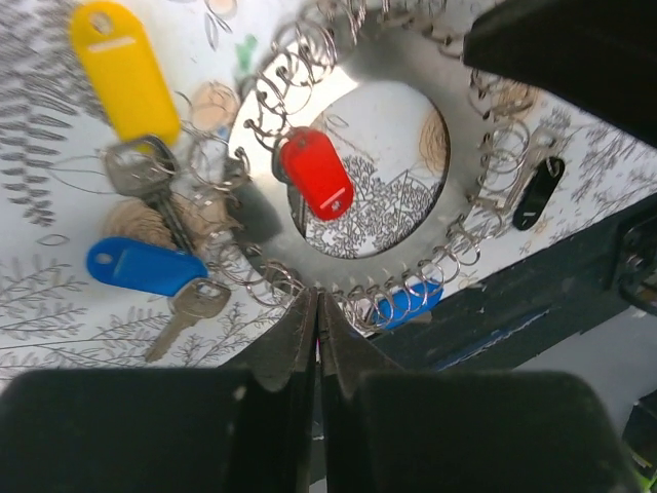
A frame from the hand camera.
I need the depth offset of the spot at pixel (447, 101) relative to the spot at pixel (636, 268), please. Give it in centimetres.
-15.1cm
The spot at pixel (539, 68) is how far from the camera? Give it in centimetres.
12.2cm
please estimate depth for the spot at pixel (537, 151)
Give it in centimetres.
22.8cm
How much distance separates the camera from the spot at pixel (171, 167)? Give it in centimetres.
15.4cm
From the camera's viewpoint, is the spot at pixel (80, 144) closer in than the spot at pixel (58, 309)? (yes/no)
Yes
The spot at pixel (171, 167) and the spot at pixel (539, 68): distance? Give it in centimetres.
13.0cm
